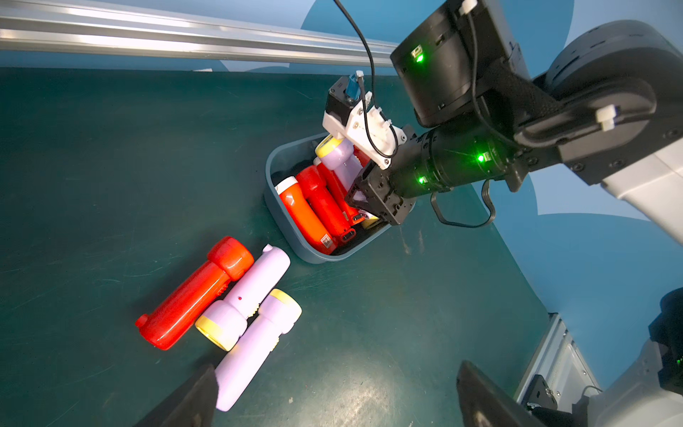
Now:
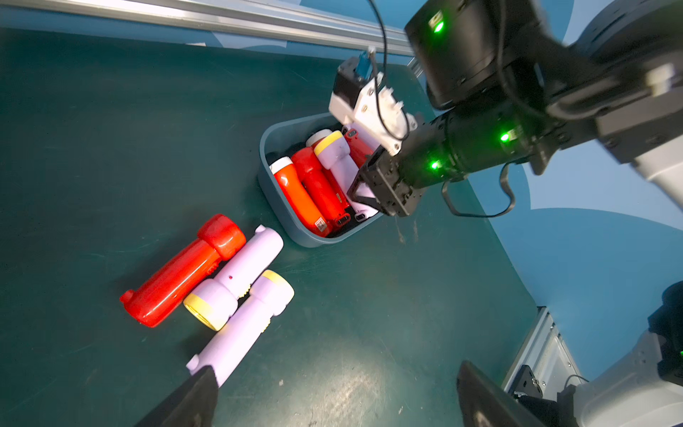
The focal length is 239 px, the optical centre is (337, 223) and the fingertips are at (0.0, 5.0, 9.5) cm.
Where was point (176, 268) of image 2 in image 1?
[187, 292]
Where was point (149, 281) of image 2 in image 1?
[162, 305]
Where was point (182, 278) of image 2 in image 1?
[193, 301]
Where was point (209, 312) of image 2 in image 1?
[220, 334]
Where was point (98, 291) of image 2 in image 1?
[114, 316]
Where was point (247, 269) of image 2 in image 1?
[256, 289]
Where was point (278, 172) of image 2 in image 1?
[283, 192]
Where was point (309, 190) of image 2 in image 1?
[314, 207]
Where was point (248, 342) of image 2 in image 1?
[258, 361]
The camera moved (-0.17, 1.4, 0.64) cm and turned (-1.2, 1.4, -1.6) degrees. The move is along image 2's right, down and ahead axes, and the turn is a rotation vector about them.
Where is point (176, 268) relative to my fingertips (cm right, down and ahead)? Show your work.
Match in image 1: (187, 292)
Lens distortion: small, but non-square pixels can throw off triangulation
Depth by eye ≈ 23.8 cm
Right of the camera ≈ -16.1 cm
Down from the camera ≈ 4.2 cm
Offset = (right, down, depth) − fingertips = (-16.1, 4.2, 23.8) − (0.0, 5.0, 9.5) = (-16.1, -0.8, 14.3) cm
Between the fingers? no
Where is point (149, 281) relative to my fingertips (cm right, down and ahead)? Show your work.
Match in image 1: (162, 305)
Lens distortion: small, but non-square pixels can throw off triangulation
Depth by eye ≈ 23.0 cm
Right of the camera ≈ -18.2 cm
Down from the camera ≈ 5.2 cm
Offset = (right, down, depth) − fingertips = (-18.2, 5.2, 23.0) − (0.0, 5.0, 9.5) = (-18.2, 0.2, 13.5) cm
Between the fingers? no
